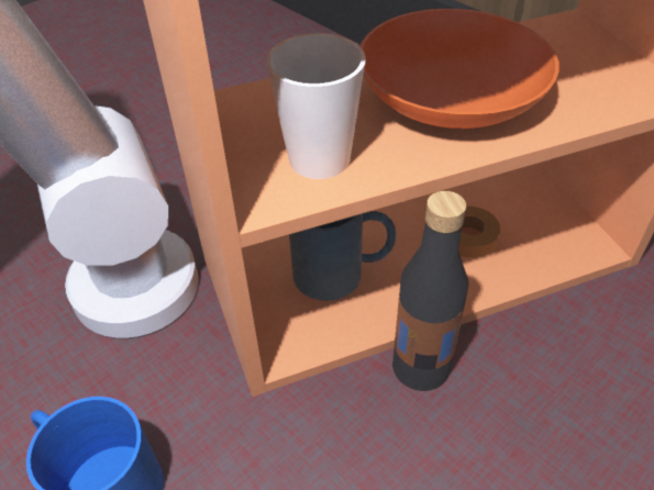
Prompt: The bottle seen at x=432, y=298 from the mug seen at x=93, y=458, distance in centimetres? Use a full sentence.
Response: The bottle seen at x=432, y=298 and the mug seen at x=93, y=458 are 35.0cm apart.

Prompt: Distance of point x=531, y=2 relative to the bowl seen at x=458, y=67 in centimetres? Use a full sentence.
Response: The vector from the bowl seen at x=458, y=67 to point x=531, y=2 has a length of 190.8cm.

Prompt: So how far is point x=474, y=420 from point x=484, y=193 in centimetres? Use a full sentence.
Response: The 3D distance between point x=474, y=420 and point x=484, y=193 comes to 31.5cm.

